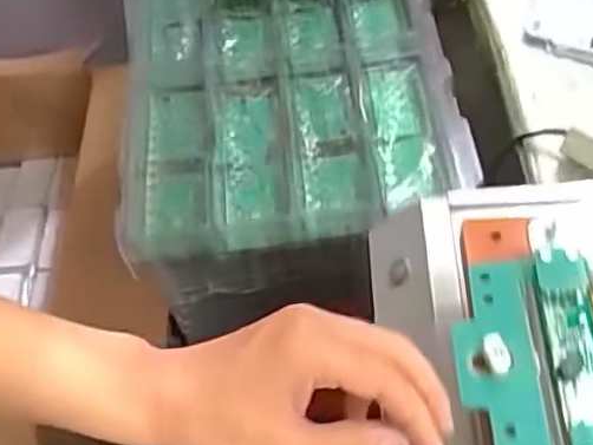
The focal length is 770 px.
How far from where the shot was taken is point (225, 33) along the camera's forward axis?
3.048 feet

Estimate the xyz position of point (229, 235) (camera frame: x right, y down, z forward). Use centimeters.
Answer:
(-6.5, 1.3, 76.0)

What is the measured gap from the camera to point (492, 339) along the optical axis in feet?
1.367

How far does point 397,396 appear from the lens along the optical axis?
0.354 meters

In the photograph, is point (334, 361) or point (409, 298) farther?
point (409, 298)

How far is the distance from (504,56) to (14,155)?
1.057 metres

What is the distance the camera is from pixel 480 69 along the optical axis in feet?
3.952

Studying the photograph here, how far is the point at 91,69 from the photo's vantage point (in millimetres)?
1378

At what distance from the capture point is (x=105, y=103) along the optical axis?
1430 mm

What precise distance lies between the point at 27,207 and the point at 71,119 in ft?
0.701

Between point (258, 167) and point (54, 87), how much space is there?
2.499 feet

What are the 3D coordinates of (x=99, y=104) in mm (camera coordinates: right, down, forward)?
(-361, -217, 1439)

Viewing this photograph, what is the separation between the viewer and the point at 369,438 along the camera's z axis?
0.360 meters

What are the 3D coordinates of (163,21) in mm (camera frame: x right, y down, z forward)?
(-162, -245, 953)

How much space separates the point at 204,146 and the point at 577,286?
511mm

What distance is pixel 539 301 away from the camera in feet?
1.422

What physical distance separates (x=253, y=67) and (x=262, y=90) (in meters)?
0.028

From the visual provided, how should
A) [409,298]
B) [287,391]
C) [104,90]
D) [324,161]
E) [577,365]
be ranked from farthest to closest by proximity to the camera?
1. [104,90]
2. [324,161]
3. [409,298]
4. [577,365]
5. [287,391]

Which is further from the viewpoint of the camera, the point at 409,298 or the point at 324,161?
the point at 324,161

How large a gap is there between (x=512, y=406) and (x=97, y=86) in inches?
45.44

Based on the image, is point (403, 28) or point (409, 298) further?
point (403, 28)

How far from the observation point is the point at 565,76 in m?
0.788

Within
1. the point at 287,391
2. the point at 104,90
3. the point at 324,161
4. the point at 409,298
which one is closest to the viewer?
the point at 287,391
